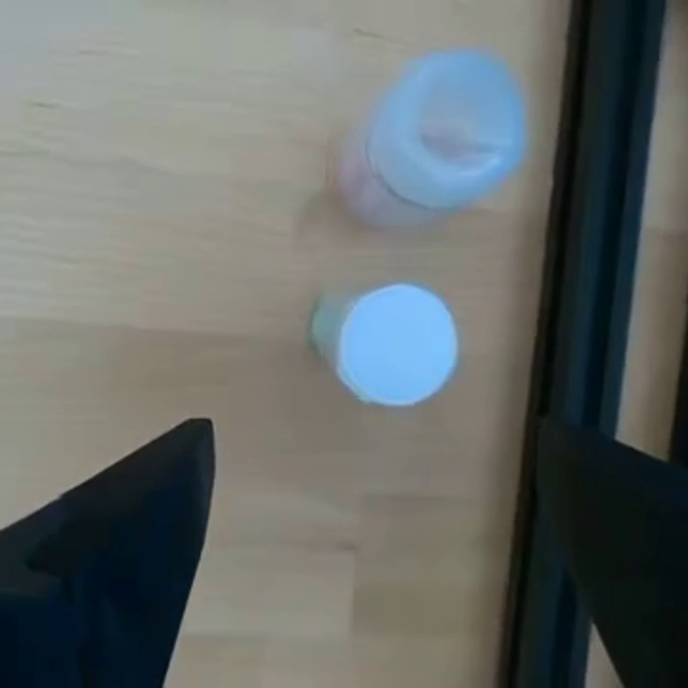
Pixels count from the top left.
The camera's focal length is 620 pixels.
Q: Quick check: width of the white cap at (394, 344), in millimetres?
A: 27 millimetres.
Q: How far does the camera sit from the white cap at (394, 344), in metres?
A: 0.131 metres.
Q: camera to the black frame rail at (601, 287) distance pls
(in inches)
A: 7.2 inches.
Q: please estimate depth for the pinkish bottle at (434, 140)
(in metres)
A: 0.131 metres.
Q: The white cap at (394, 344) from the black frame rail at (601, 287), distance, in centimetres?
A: 8.7 centimetres.
